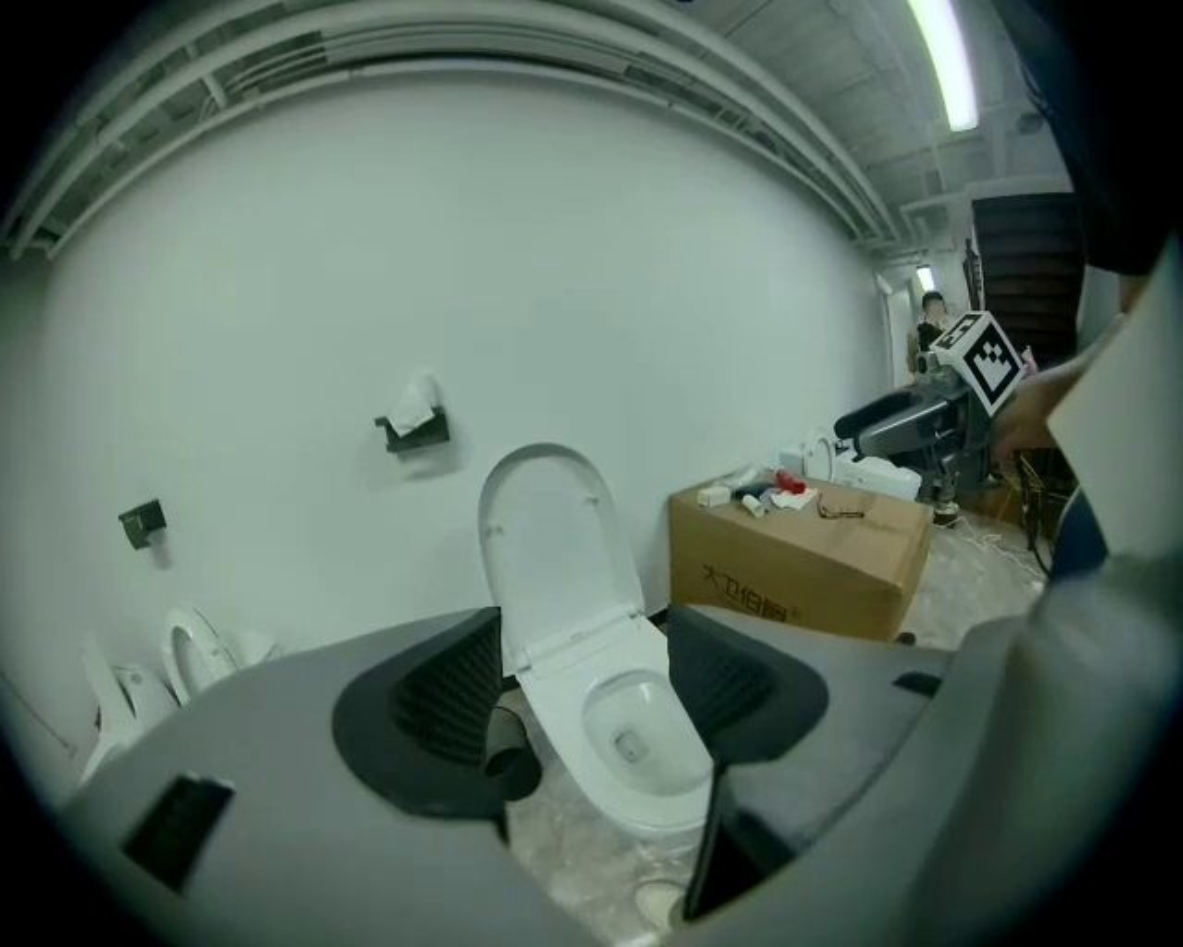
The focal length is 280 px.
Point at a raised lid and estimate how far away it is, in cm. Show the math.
Position in the image: (549, 546)
Edge pixels: (485, 567), (624, 532)
Span in pixels = √((624 - 485)² + (567 - 532)²) = 143 px
True span ≈ 36.9 cm
Distance from the camera = focal length × true span / span in pixels = 280 × 36.9 / 143 = 72.3 cm
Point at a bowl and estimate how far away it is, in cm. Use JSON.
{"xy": [629, 731], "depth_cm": 64.3}
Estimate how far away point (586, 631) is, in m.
0.695
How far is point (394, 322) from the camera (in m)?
0.620
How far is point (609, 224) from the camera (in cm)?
79.8
